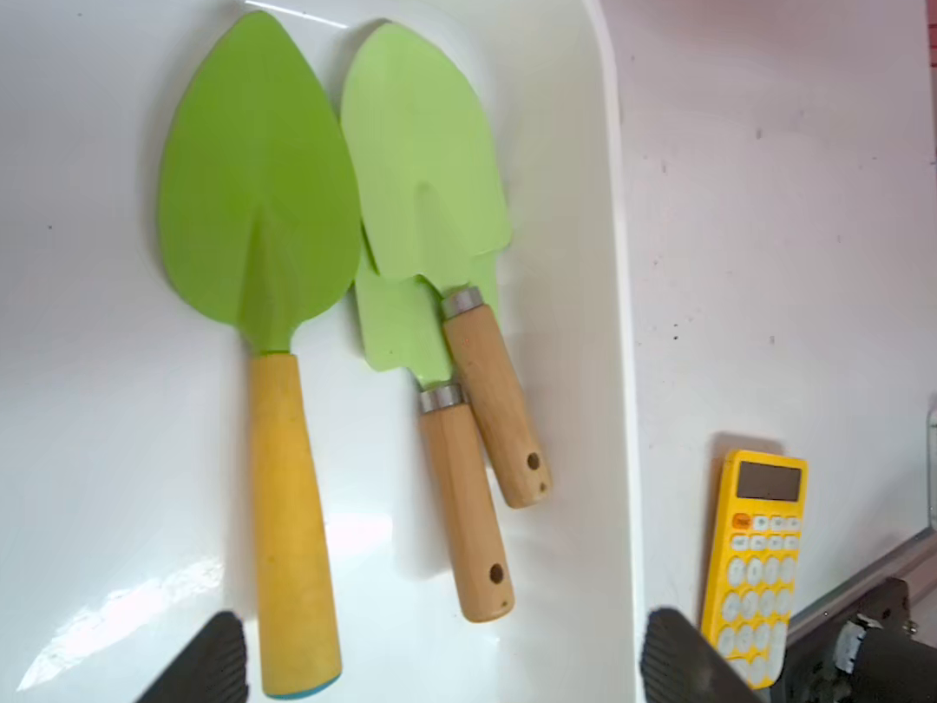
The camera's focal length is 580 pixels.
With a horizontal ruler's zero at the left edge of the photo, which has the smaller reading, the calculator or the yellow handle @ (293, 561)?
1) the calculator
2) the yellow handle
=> 2
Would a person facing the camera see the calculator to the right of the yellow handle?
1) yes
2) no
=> 2
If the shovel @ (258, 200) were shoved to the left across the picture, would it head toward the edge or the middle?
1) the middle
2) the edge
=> 2
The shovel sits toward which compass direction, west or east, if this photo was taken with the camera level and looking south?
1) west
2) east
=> 2
